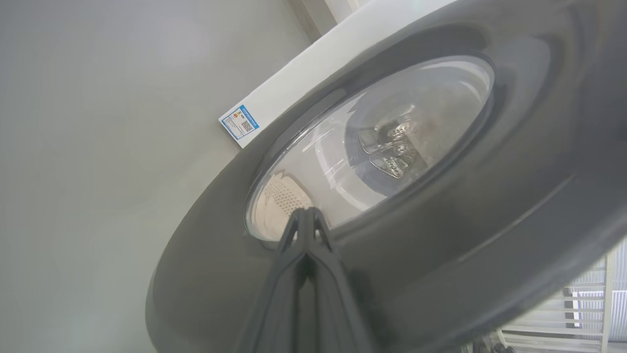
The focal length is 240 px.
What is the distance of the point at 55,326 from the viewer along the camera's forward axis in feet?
1.128

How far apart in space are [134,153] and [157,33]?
37.3 cm

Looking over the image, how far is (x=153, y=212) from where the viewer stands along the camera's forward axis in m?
0.515

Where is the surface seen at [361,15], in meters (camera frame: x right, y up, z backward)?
(0.077, 0.285, -0.386)

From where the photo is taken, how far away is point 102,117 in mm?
493

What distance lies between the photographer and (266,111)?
0.563 metres

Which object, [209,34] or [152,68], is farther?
[209,34]

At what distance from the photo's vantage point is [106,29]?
1.771 feet

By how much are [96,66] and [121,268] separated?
0.450 m

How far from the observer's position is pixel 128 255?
1.481 ft

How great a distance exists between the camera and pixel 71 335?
0.351 m

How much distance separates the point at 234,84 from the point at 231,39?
0.189m

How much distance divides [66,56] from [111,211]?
0.348 metres

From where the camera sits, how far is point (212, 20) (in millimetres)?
793

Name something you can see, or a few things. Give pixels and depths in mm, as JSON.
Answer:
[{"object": "blue label sticker", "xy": [240, 123], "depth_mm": 617}]

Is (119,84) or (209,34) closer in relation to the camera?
(119,84)

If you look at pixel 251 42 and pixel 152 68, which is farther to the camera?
pixel 251 42

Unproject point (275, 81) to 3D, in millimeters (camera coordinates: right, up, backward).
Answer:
(-87, 231, -513)
